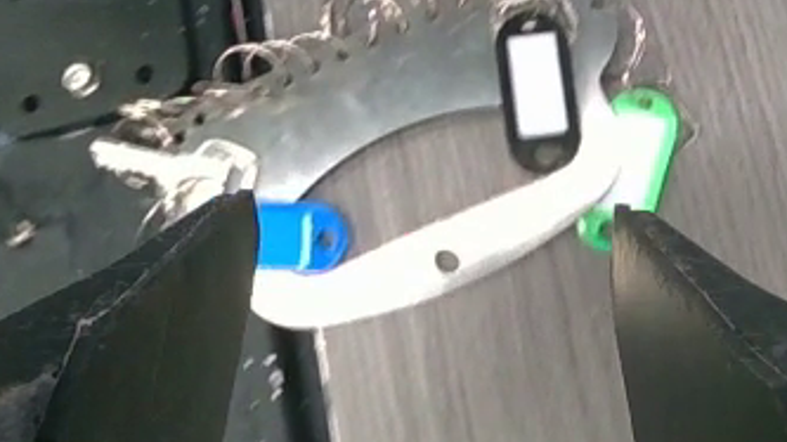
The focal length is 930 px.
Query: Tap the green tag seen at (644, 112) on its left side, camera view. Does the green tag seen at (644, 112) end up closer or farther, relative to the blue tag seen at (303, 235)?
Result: Farther
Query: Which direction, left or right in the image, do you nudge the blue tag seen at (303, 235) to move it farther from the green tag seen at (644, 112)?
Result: Left
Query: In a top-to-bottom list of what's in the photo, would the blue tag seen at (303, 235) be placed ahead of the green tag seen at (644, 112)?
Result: No
